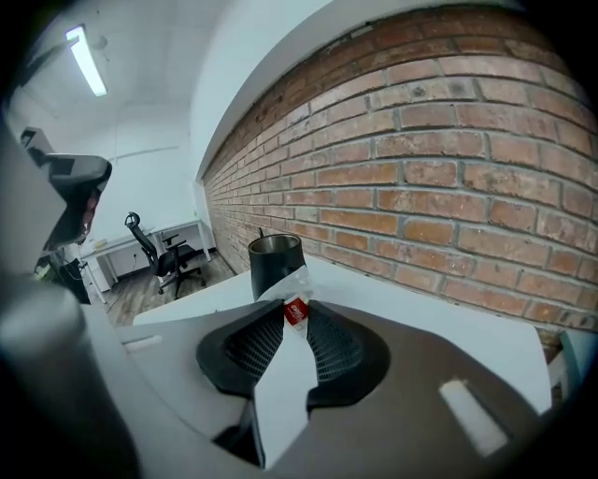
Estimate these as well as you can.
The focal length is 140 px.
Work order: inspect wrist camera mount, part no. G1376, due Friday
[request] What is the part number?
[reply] The part number is G1376.
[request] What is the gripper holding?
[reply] A small clear-and-white packet with a red label
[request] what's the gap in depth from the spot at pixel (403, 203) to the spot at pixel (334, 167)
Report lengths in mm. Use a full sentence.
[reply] The depth gap between the spot at pixel (403, 203) and the farther spot at pixel (334, 167) is 96mm.
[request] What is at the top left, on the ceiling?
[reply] A lit strip light
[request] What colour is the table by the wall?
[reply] The table is white.
